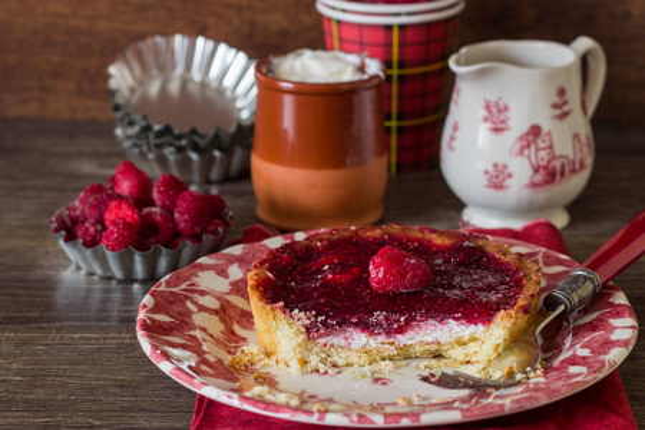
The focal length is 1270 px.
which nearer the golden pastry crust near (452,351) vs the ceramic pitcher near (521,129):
The golden pastry crust.
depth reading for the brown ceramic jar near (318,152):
635 millimetres.
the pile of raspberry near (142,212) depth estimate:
594 millimetres.
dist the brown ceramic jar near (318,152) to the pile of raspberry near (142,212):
97 millimetres.
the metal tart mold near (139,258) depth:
580 millimetres.
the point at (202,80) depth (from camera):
769 millimetres.
